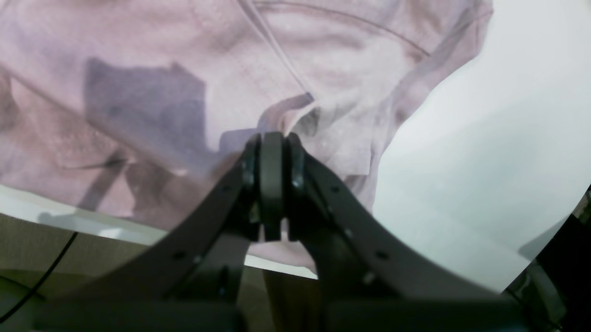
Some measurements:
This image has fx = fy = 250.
What is the depth value of point (382, 254) in m? Roughly is fine.
Answer: 0.06 m from the camera.
What distance separates point (513, 139) from the camera in m? Roughly is fine.
Answer: Its depth is about 0.22 m.
Give the range difference of point (486, 257) relative to point (470, 137). I need it in m. Roughly is fine.
Answer: Looks like 0.10 m.
distance from camera to point (517, 72) in m? Roughly is fine.
Answer: It's roughly 0.19 m from the lens.
Along the viewing direction, how far away is point (502, 184) in m? Roughly is fine.
Answer: Roughly 0.24 m from the viewpoint.
